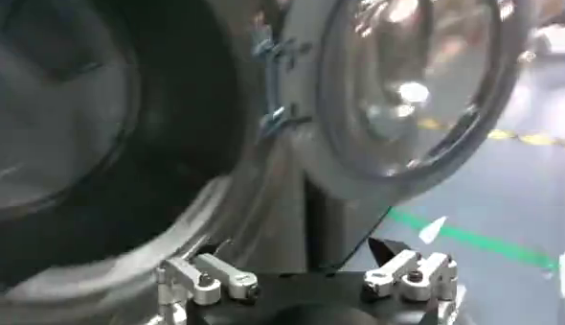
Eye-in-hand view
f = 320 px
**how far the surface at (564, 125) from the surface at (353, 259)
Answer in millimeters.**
1734

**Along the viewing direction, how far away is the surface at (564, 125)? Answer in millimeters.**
1781

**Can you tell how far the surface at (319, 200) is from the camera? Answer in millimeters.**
786

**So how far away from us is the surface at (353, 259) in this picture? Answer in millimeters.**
915

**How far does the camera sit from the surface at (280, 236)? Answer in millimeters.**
654

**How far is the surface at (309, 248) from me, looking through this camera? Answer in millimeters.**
843

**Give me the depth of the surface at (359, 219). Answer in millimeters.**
909

